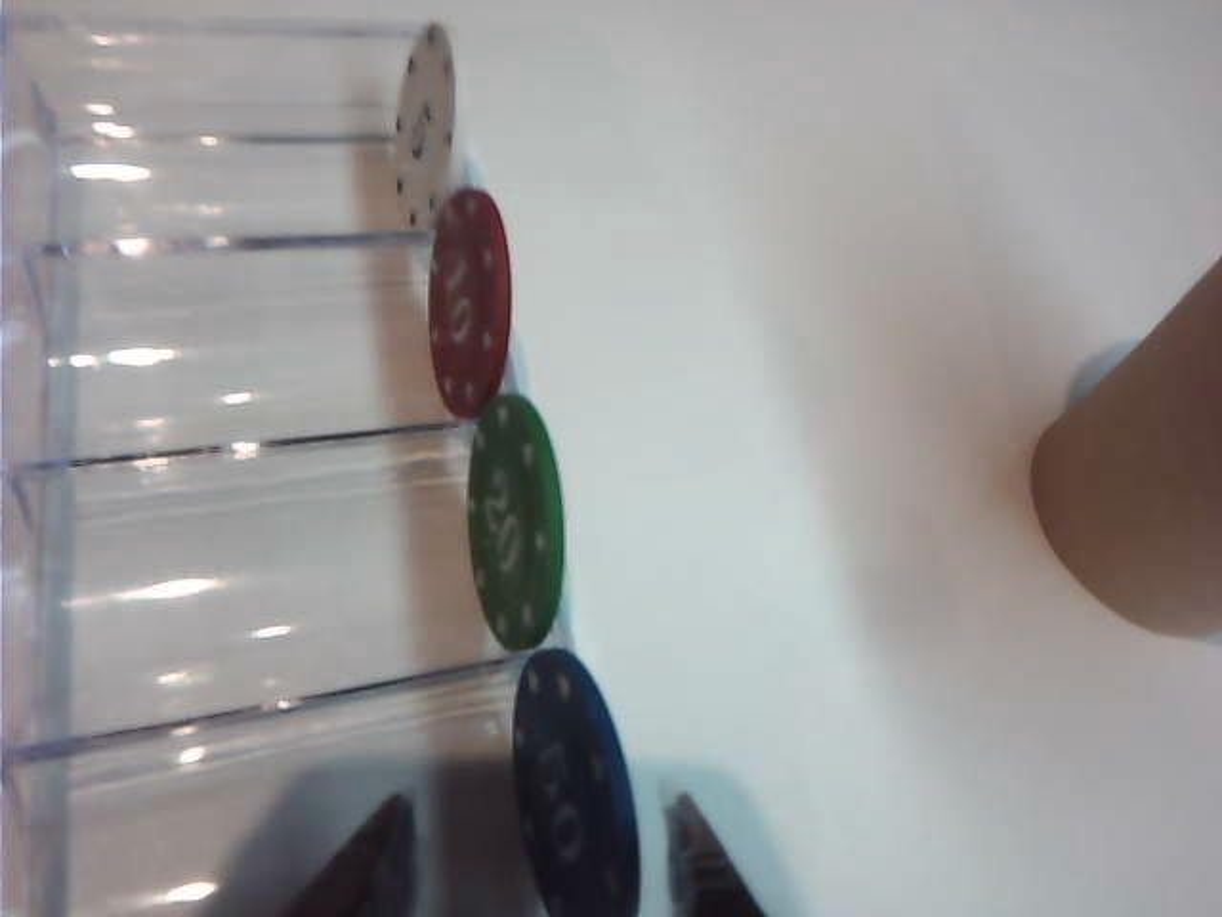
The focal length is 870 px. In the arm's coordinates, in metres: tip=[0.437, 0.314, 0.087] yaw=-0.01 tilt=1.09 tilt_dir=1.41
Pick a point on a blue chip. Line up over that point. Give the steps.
Blue chip: at (571, 784)
Where the gripper would land: (497, 826)
Gap right in the picture ≈ 0.006 m
Gap up in the picture ≈ 0.003 m
Picture right, in the arm's axes = (cos(yaw), sin(yaw)) = (cos(-0.01), sin(-0.01)) = (1.000, -0.010)
Picture up, in the arm's axes = (-sin(yaw), cos(yaw)) = (0.010, 1.000)
Move = gap right · picture right + gap up · picture up = 0.006 · (1.000, -0.010) + 0.003 · (0.010, 1.000) = (0.006, 0.003) m
Goal = tip + move = (0.437, 0.314) + (0.006, 0.003) = (0.443, 0.317) m
Length of the move = √(0.006² + 0.003²) = 0.007 m
Already lined up (within 0.02 m)? 0.007 < 0.02, so yes
